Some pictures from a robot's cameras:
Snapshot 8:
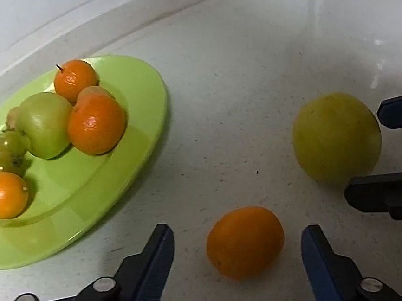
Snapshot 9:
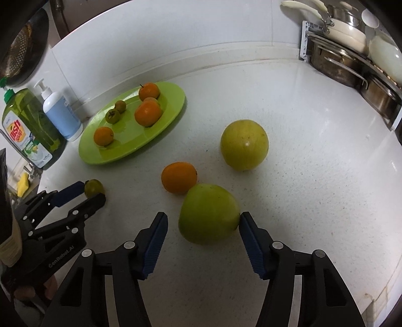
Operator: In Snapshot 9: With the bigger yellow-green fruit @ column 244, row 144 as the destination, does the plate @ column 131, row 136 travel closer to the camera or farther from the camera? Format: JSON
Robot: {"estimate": "closer"}
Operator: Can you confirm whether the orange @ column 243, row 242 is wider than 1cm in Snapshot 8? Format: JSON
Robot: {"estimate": true}
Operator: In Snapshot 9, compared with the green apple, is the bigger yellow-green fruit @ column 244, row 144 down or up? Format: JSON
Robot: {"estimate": "up"}
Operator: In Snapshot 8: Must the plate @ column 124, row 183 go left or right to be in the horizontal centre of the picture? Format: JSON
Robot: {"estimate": "right"}
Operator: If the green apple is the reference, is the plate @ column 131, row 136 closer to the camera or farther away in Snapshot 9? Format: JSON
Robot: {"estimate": "farther"}
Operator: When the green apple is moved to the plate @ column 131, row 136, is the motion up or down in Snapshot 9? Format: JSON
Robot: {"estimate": "up"}
